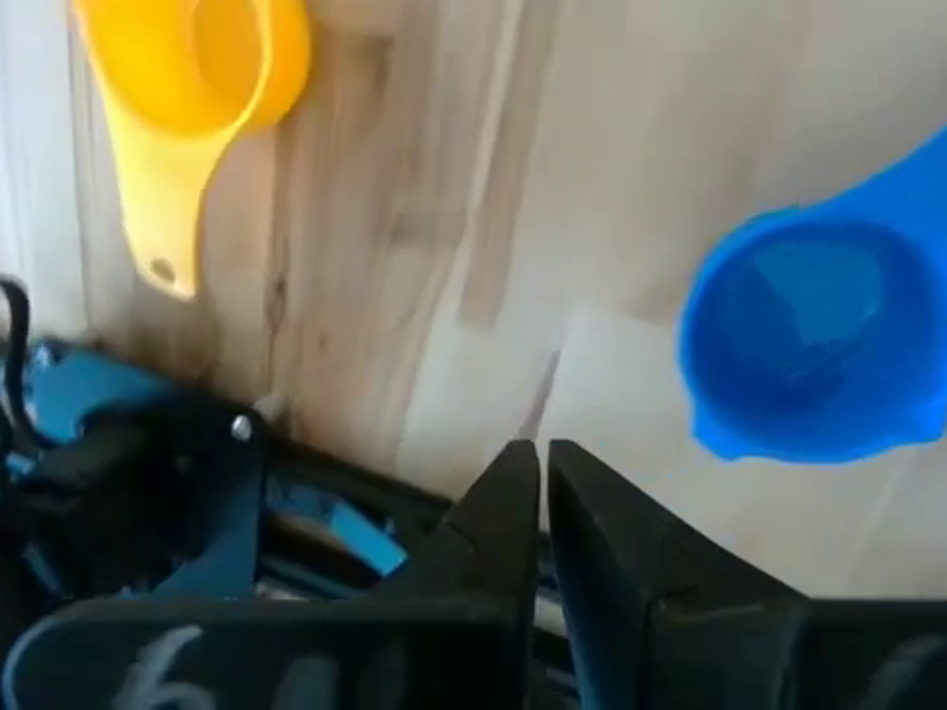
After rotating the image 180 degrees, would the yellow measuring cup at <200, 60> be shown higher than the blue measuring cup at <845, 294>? No
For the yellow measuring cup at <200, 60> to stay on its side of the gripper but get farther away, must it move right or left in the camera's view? Left
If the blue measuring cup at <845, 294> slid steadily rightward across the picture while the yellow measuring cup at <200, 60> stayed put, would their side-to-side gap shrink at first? No
